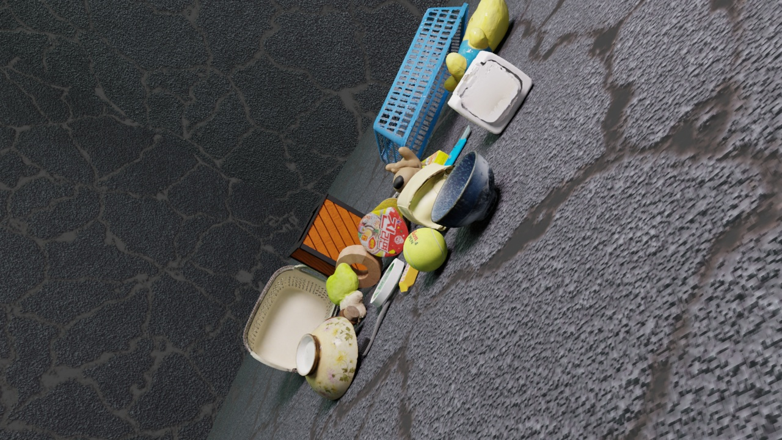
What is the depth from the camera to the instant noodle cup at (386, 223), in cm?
113.3
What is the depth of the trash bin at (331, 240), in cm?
126.9
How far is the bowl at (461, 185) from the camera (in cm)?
77.7
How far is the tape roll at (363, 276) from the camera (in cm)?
114.5
